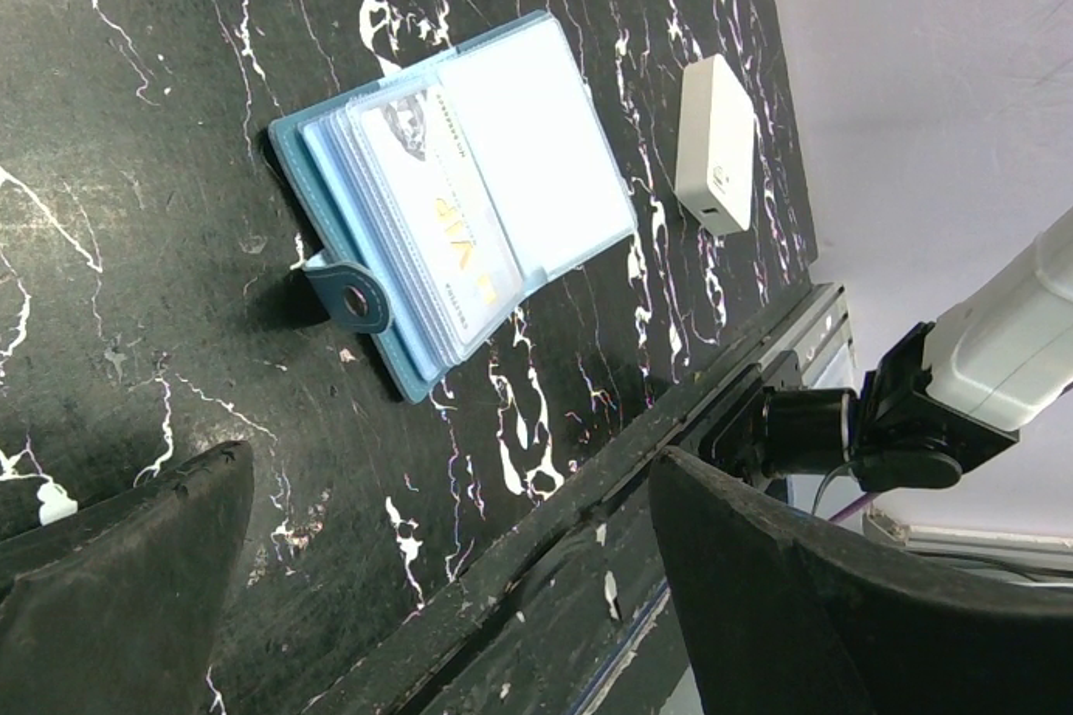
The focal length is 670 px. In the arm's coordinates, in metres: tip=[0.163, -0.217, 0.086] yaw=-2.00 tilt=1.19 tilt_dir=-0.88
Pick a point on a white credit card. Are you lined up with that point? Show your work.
White credit card: at (464, 259)
Where the gripper would land if lowered straight down: (259, 456)
Offset right in the picture: about 0.070 m
Offset up in the picture: about 0.072 m
Picture right, in the arm's axes = (cos(yaw), sin(yaw)) = (cos(-2.00), sin(-2.00)) = (-0.416, -0.909)
Picture up, in the arm's axes = (-sin(yaw), cos(yaw)) = (0.909, -0.416)
Move = offset right * picture right + offset up * picture up = 0.070 * (-0.416, -0.909) + 0.072 * (0.909, -0.416) = (0.036, -0.094) m
Target = tip + move = (0.163, -0.217) + (0.036, -0.094) = (0.199, -0.311) m
Length of the move = sqrt(0.036^2 + (-0.094)^2) = 0.101 m
Lined up (within 0.02 m)? 0.101 >= 0.02, so no
